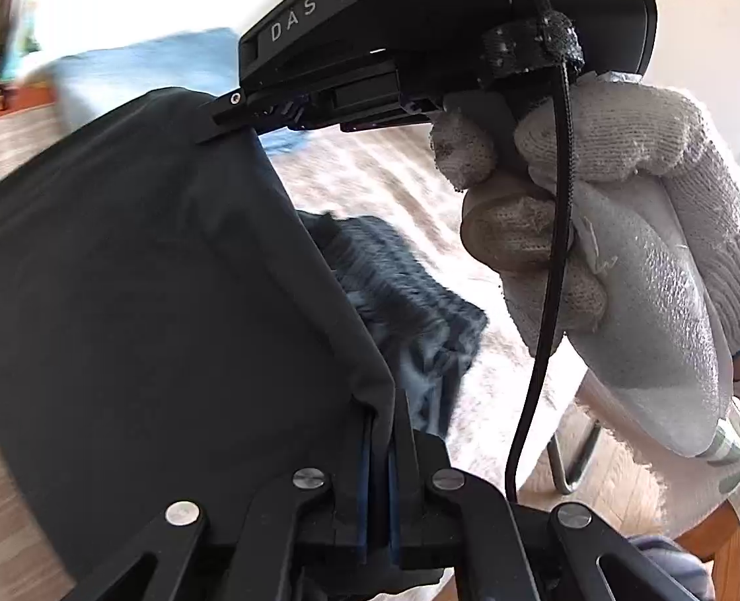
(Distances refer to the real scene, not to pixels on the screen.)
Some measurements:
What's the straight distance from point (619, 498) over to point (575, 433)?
Roughly 23.6 cm in a straight line.
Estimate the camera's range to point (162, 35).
Estimated at 40.1 cm.
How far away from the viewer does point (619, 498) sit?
Around 77.4 cm.
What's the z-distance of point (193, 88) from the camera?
Its depth is about 34.5 cm.
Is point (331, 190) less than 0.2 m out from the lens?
No.
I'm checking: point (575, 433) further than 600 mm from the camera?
Yes.
